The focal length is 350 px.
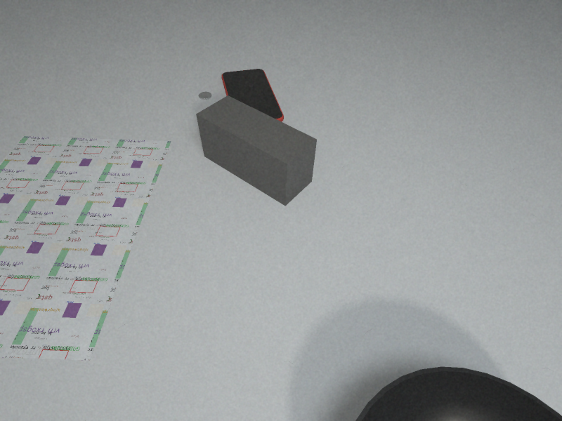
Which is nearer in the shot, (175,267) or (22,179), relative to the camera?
(175,267)

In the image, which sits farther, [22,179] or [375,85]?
[375,85]

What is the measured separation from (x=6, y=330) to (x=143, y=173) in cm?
21.6

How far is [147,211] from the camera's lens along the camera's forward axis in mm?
404

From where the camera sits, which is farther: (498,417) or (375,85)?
(375,85)

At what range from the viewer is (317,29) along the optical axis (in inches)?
29.28

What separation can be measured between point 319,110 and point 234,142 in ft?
0.656

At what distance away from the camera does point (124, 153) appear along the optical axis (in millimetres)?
469

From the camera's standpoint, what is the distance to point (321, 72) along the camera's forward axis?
2.042ft

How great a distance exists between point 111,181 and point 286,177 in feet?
0.740

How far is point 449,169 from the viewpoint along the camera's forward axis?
46.1 centimetres

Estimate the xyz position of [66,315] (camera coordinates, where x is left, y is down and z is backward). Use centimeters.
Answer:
(19.8, 9.7, -32.1)

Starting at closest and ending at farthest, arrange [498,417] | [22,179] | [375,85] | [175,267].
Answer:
[498,417], [175,267], [22,179], [375,85]

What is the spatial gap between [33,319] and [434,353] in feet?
1.190

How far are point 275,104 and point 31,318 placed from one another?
409 mm

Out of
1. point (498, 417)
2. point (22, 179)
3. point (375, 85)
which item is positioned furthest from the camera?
point (375, 85)

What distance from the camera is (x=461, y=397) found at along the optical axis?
0.256m

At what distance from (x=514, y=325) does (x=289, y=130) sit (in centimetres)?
29.9

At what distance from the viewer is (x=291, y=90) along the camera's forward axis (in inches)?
22.86

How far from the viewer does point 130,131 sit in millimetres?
501

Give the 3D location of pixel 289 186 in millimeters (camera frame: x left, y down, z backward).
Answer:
(-10, -27, -396)

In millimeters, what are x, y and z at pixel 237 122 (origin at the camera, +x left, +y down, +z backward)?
(52, -104, -409)

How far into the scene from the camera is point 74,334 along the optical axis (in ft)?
1.015
